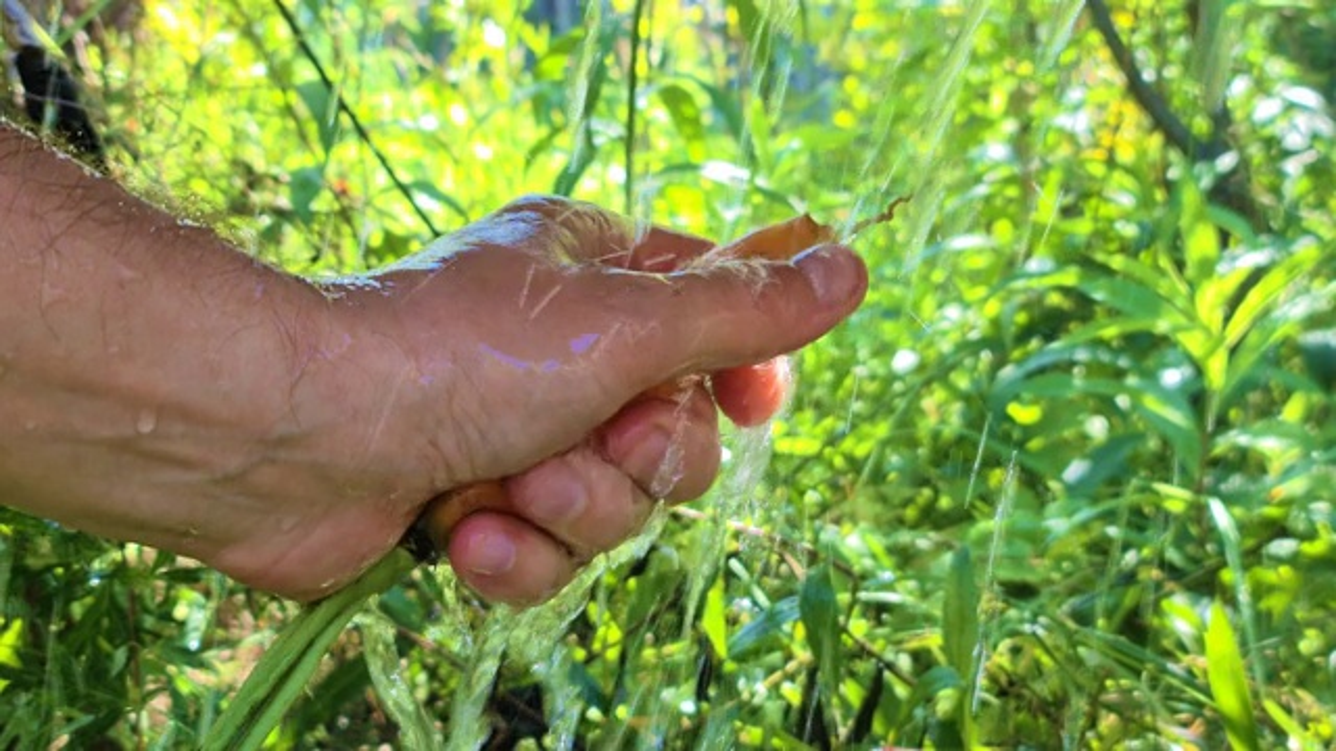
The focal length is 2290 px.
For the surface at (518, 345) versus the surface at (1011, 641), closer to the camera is the surface at (518, 345).
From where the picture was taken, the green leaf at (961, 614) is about nine hundred eighty-nine millimetres away.
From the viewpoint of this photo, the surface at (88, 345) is eight hundred sixty-one millimetres away.
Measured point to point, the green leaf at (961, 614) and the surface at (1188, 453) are one hundred eighty-two millimetres apart.
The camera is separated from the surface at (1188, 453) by one thousand one hundred four millimetres.
